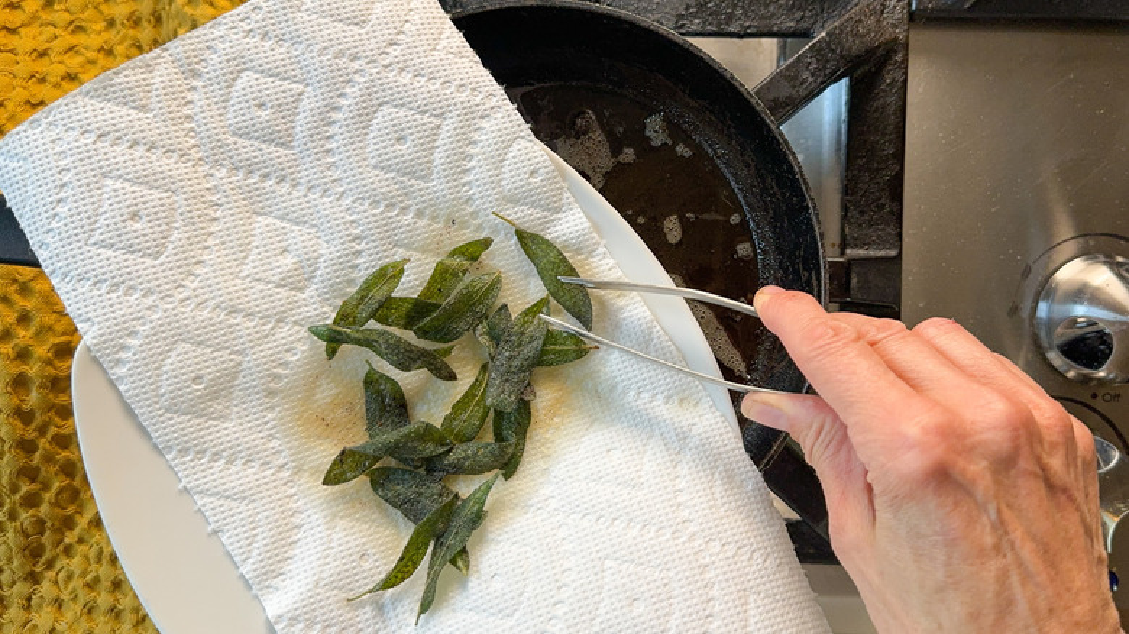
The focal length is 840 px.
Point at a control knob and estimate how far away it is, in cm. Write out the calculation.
Pixel: (1087, 319)
Opposite edges: (1087, 255), (1087, 381)
Apparent span = 381 − 255 = 126 px
True span ≈ 6.3 cm
Distance = focal length × true span / apparent span = 840 × 6.3 / 126 = 42.0 cm
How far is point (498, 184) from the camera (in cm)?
32.6
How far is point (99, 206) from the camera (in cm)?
30.2
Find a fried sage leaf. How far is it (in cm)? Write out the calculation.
Pixel: (390, 349)
Opposite edges: (310, 326), (458, 377)
Apparent span = √((458 − 310)² + (377 − 326)²) = 157 px
True span ≈ 5.9 cm
Distance = focal length × true span / apparent span = 840 × 5.9 / 157 = 31.6 cm
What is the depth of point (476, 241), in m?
0.325
